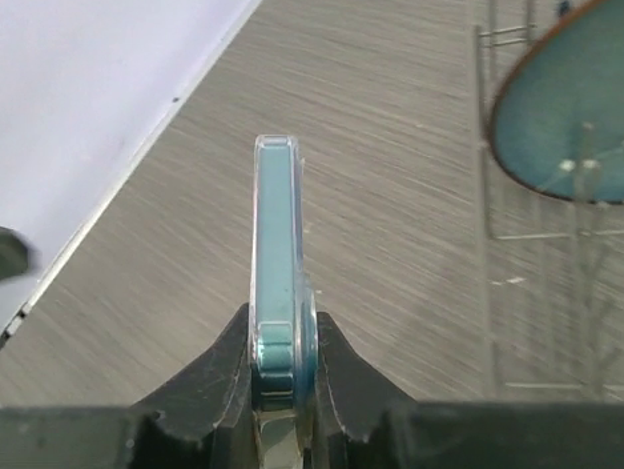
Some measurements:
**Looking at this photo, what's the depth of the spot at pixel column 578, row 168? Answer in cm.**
~36.1cm

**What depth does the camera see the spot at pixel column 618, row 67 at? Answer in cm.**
~28.4cm

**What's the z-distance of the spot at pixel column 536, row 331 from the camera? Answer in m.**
~0.395m

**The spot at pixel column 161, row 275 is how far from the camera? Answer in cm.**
~53.6cm

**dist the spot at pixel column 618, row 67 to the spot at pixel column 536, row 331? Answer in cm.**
~19.6cm

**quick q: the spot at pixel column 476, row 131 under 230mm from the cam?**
No

